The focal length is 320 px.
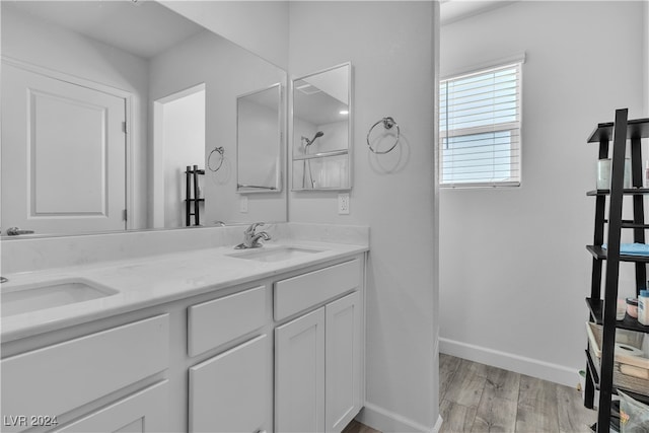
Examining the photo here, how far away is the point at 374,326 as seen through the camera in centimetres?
169

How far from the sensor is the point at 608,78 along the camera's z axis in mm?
1892

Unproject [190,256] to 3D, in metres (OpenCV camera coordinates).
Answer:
(-0.61, 0.18, 1.43)

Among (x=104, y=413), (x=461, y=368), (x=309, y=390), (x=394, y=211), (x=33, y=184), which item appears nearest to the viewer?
(x=104, y=413)

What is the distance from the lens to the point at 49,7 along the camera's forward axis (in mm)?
1102

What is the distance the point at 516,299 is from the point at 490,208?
66 centimetres

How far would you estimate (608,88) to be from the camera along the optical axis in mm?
1893

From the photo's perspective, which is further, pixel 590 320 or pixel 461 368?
pixel 461 368

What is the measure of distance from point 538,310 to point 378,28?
2.06 meters

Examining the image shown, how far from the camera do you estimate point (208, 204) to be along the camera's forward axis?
165 cm

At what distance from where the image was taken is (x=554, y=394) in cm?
193

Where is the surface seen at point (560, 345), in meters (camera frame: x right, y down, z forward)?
(1.54, 0.84, 2.07)

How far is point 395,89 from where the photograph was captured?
162 centimetres

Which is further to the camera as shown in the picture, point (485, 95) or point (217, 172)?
point (485, 95)

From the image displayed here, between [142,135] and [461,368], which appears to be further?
[461,368]

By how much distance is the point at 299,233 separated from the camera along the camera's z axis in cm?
199

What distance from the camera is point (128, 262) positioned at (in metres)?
1.26

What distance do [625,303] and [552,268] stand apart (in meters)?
0.61

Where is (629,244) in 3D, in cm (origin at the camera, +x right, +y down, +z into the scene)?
(133, 12, 138)

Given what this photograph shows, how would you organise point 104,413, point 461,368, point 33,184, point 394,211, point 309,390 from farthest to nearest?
1. point 461,368
2. point 394,211
3. point 309,390
4. point 33,184
5. point 104,413

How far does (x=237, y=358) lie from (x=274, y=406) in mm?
292

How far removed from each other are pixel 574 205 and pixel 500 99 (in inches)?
34.2

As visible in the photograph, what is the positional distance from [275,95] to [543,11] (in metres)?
1.85
